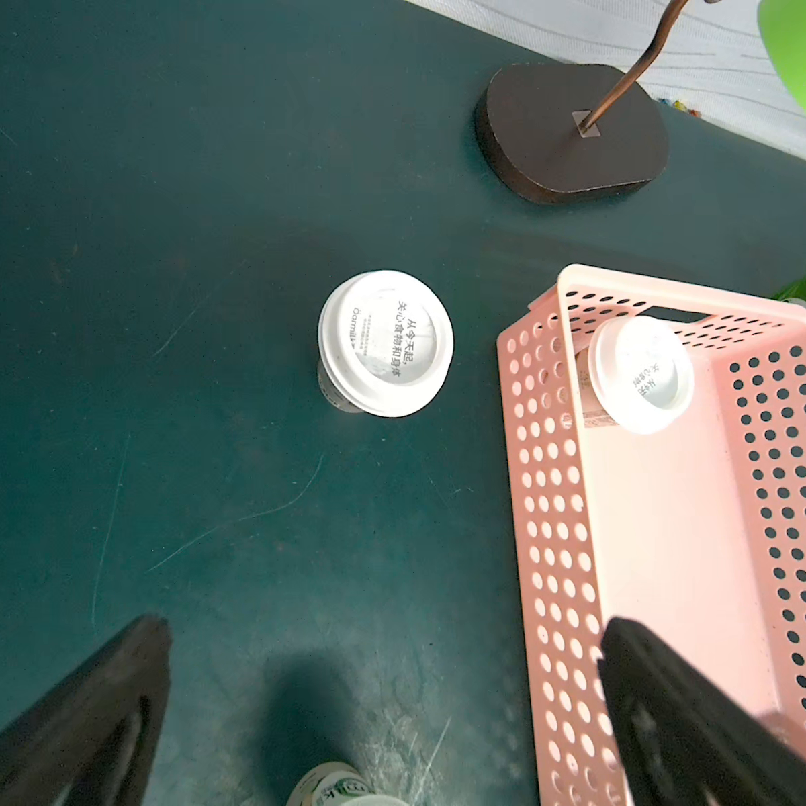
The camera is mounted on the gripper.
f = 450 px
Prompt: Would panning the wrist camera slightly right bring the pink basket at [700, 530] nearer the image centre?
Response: yes

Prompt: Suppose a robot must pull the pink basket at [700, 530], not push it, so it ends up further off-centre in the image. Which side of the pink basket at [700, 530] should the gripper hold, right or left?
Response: right

